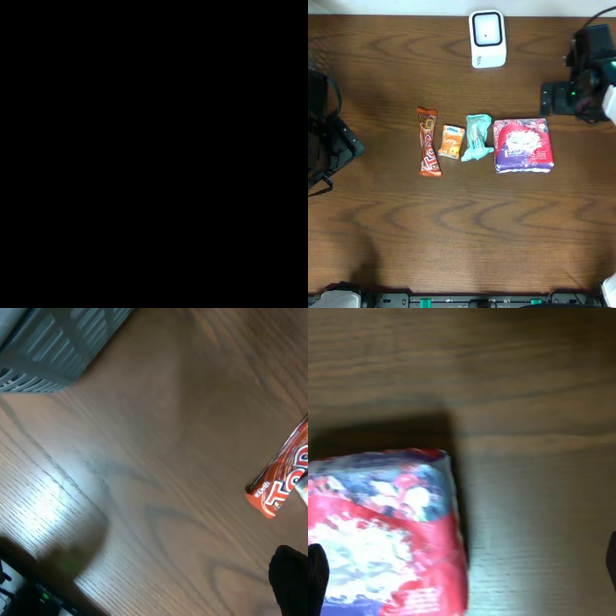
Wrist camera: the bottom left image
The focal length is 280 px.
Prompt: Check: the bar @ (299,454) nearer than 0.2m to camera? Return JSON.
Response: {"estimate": false}

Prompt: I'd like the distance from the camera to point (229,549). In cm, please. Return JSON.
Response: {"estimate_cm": 38.7}

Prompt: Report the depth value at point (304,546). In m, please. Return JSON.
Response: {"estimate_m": 0.393}

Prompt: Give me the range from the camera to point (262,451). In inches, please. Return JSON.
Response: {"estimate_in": 14.7}

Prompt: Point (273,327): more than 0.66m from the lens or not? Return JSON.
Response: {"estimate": false}

